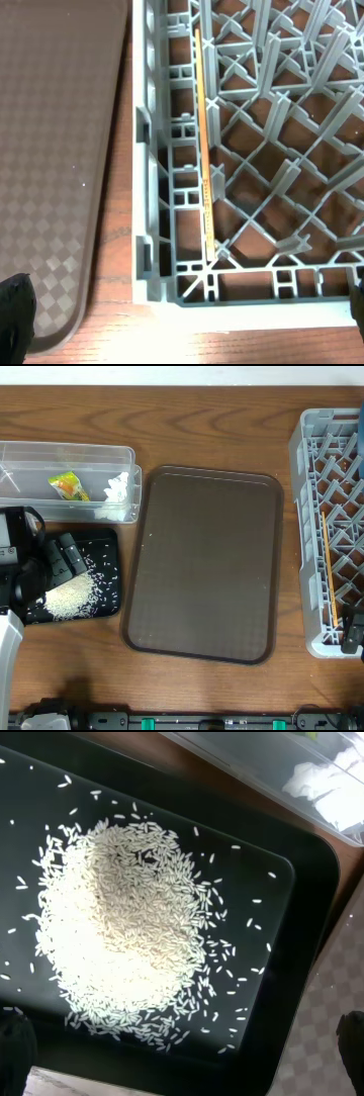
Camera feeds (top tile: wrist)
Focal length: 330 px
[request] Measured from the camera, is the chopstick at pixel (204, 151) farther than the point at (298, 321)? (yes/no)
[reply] Yes
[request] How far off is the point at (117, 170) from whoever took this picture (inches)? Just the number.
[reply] 13.4
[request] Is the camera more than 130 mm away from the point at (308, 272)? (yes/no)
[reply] Yes
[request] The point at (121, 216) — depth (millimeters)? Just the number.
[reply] 326
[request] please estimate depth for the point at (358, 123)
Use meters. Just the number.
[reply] 0.319
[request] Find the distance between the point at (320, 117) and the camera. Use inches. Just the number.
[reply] 12.7
